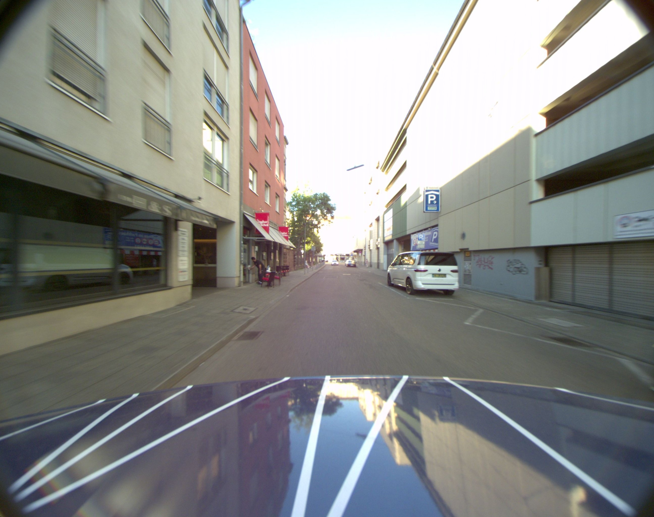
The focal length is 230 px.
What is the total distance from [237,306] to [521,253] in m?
10.8

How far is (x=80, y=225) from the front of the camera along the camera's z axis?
22.9 ft

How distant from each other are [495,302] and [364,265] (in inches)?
1611

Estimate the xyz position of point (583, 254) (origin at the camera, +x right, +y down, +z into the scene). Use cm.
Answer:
(792, -22, 712)

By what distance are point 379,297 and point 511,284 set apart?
5.33 metres

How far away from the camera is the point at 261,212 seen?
553 inches

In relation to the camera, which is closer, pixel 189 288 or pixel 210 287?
pixel 189 288

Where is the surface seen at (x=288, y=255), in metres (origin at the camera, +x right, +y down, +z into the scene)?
(-4.10, -0.54, 23.72)

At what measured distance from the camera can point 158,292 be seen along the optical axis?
6121 mm

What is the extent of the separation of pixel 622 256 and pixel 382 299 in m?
6.69

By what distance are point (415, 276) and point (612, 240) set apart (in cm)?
520

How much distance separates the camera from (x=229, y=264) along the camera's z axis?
34.3 ft

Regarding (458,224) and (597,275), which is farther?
(458,224)

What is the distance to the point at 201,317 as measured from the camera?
612cm

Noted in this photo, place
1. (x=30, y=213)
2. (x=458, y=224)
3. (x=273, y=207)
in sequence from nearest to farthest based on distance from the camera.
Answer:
(x=30, y=213), (x=458, y=224), (x=273, y=207)

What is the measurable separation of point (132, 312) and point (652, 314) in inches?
481

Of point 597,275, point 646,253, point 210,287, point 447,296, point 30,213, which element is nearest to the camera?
point 646,253

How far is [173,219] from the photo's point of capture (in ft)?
15.5

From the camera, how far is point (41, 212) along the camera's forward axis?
20.5ft

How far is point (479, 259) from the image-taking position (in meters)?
11.5

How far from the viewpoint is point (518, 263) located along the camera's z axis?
9.04 meters

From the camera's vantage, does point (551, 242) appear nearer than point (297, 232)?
Yes

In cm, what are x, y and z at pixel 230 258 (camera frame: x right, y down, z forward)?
(-442, -12, 1043)
